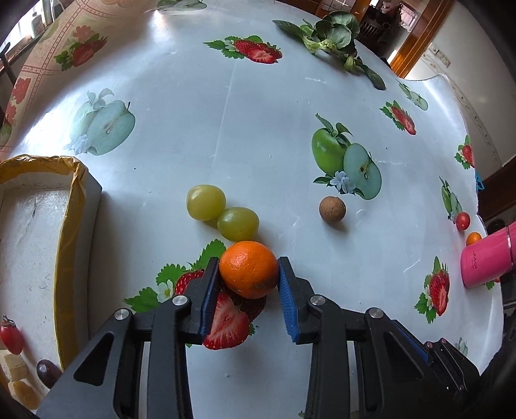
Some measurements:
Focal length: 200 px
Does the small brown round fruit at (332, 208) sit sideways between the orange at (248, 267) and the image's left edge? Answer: No
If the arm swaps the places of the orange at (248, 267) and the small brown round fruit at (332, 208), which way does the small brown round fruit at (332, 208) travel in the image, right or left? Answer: Left
